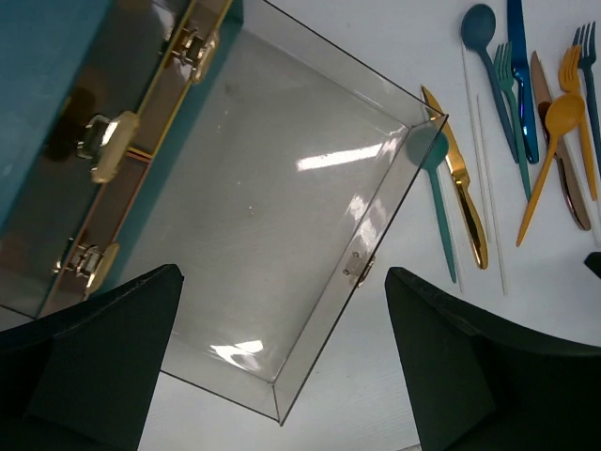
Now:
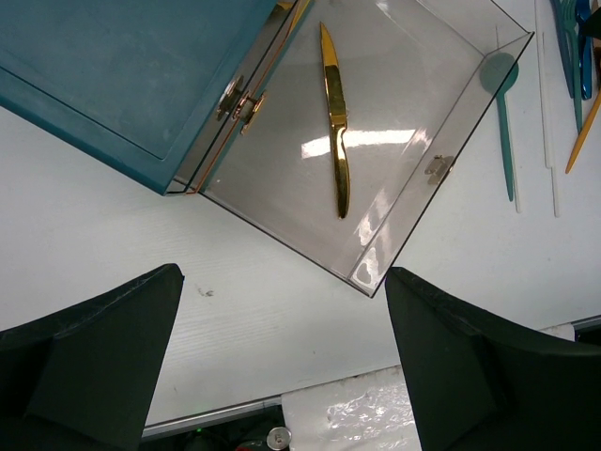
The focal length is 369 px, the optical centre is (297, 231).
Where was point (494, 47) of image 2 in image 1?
[419, 119]
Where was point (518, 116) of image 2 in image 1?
[455, 189]
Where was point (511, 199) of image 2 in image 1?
[454, 281]
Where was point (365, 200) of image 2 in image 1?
[284, 298]
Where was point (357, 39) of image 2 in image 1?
[260, 127]
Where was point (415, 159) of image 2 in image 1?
[338, 248]
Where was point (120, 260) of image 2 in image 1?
hidden
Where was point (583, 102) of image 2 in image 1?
[530, 167]
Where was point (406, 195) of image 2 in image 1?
[330, 289]
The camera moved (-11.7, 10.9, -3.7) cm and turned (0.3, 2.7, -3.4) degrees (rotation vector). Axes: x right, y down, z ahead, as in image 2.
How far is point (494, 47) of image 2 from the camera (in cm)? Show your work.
In image 1: (419, 119)
Lens distortion: small
Without the rotation = (419, 119) rotated by (-0.3, -2.7, 3.4) degrees = (406, 130)
Shift in x = 406 - 494 = -88 px
Pixels from centre = 406 - 297 = 109 px
Depth = (focal length · move right - pixels from centre · move ahead) / shift = (369 · (-11.7) - 109 · (-3.7)) / (-88) = (-4317.3 - (-403.3)) / (-88) = -3914 / (-88) = 44.5 cm
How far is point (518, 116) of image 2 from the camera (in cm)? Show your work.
In image 1: (455, 189)
Lens distortion: small
Without the rotation = (455, 189) rotated by (-0.3, -2.7, 3.4) degrees = (437, 200)
Shift in y = 200 - 116 = 84 px
Pixels from centre = 200 - 231 = -31 px
Depth = (focal length · move down - pixels from centre · move ahead) / shift = (369 · 10.9 - (-31) · (-3.7)) / 84 = (4022.1 - 114.7) / 84 = 3907.4 / 84 = 46.5 cm
